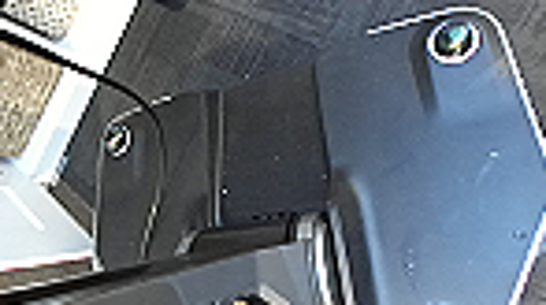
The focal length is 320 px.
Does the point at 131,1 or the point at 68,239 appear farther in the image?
the point at 131,1

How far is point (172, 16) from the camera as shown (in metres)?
0.951

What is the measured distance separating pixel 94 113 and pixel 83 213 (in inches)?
11.58

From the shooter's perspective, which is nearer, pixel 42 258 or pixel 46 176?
pixel 42 258

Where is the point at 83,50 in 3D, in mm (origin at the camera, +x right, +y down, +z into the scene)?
(-525, -283, 906)

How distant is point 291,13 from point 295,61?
12.6 centimetres

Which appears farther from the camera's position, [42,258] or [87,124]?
[87,124]

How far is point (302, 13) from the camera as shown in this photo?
0.801m

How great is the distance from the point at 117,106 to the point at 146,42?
8.33 inches

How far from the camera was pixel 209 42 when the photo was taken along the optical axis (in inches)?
35.02

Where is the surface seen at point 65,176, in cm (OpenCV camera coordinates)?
(-61.2, 7.2, 95.0)

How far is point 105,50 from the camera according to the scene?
3.136 ft

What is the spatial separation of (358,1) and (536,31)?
1.153 feet

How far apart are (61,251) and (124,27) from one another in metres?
0.681

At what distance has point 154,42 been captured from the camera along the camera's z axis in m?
0.962

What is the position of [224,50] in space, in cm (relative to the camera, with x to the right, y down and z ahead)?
(-12.7, -27.0, 86.8)

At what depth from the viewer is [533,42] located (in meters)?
0.611

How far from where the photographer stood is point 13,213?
69.7cm

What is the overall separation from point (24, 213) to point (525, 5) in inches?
44.26

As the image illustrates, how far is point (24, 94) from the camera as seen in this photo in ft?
2.670

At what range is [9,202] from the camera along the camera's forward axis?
2.383 feet
